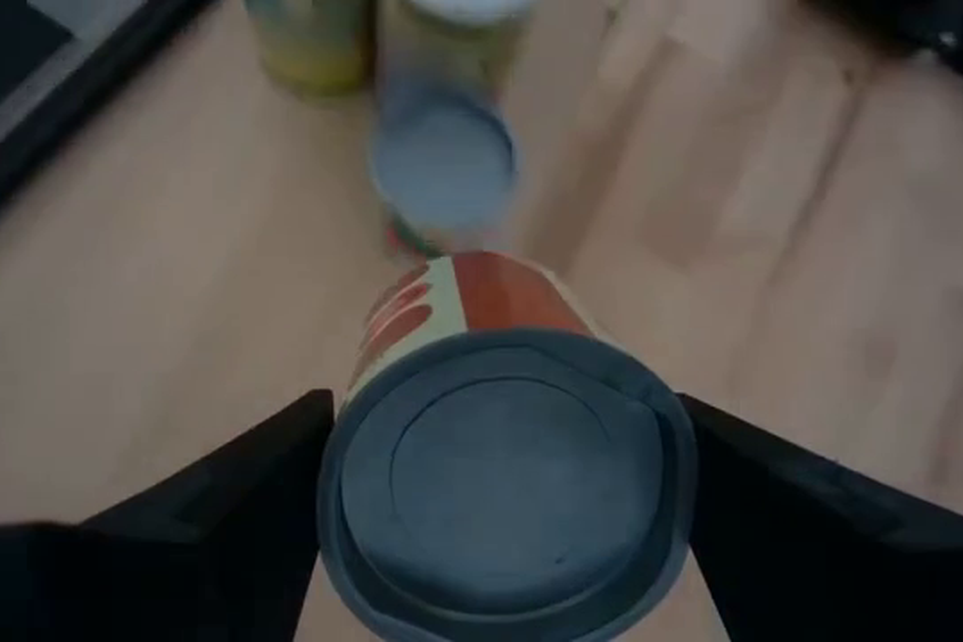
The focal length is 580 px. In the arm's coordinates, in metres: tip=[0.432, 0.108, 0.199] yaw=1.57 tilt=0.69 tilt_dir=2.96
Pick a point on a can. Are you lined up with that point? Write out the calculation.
Can: pixel (498, 453)
Where the gripper would land if lowered vertically: (512, 426)
Error right in the image ≈ -0.006 m
Error up in the image ≈ -0.007 m
Image right, in the arm's axes = (cos(yaw), sin(yaw)) = (cos(1.57), sin(1.57)) = (0.001, 1.000)
Image up, in the arm's axes = (-sin(yaw), cos(yaw)) = (-1.000, 0.001)
Move = error right × image right + error up × image up = -0.006 × (0.001, 1.000) + (-0.007) × (-1.000, 0.001) = (0.007, -0.006) m
Target = tip + move = (0.432, 0.108) + (0.007, -0.006) = (0.439, 0.102) m
Distance to move = √(0.007² + (-0.006)²) = 0.009 m
Lined up (within 0.02 m)? 0.009 < 0.02, so yes
